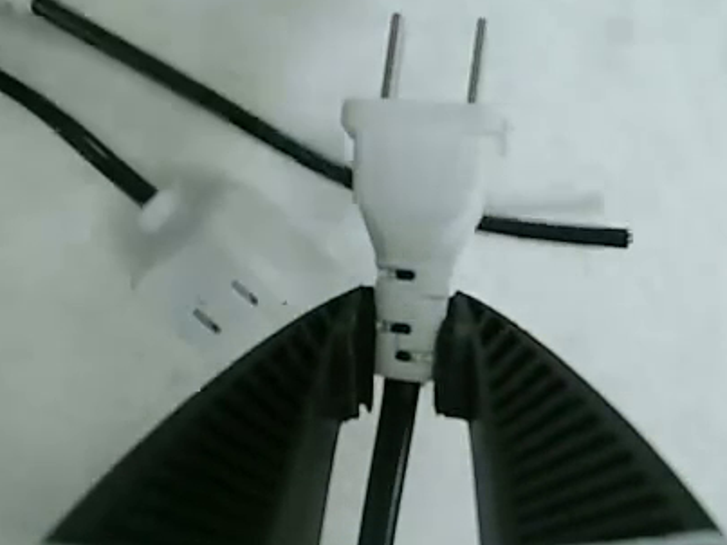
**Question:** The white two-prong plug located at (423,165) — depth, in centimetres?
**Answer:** 12.4

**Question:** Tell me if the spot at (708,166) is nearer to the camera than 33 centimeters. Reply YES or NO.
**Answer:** YES.

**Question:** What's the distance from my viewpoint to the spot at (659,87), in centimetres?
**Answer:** 16.0

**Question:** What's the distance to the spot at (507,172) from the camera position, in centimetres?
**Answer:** 17.4

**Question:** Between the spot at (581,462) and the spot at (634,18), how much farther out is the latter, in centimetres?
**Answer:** 5.6

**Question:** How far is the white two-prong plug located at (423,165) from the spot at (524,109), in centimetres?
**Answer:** 5.1

